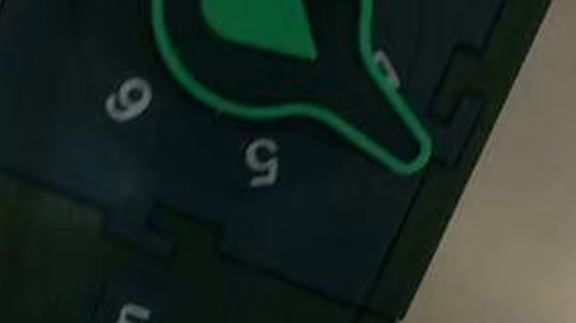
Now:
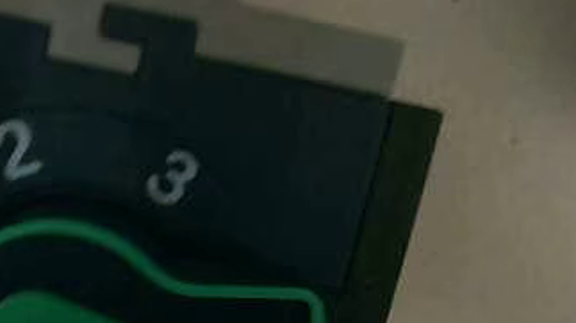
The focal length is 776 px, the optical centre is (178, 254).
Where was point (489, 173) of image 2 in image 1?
[563, 73]
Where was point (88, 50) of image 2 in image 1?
out of view
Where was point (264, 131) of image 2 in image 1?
out of view
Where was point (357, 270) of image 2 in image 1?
[497, 34]
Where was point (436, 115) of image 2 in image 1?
out of view
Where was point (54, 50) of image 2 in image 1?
out of view
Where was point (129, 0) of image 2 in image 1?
out of view
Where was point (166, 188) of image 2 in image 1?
out of view
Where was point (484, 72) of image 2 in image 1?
out of view
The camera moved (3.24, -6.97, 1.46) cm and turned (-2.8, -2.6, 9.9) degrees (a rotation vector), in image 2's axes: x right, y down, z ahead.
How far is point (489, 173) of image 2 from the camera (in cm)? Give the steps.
In image 1: (563, 73)
Lens distortion: small
With the camera's turn undone = (563, 73) rotated by (2.8, 2.6, -9.9) degrees = (572, -42)
Disparity in y = -42 − 173 = -215 px
Pixels from centre = -42 − 254 = -296 px
Depth = (focal length × move down − pixels from centre × move ahead) ÷ disparity = (776 × (-6.97) − (-296) × 1.46) ÷ (-215) = (-5408.72 − (-432.16)) ÷ (-215) = -4976.56 ÷ (-215) = 23.1 cm
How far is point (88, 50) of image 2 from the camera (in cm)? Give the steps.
In image 1: out of view, so can't triangulate
Depth ≈ 13.3 cm
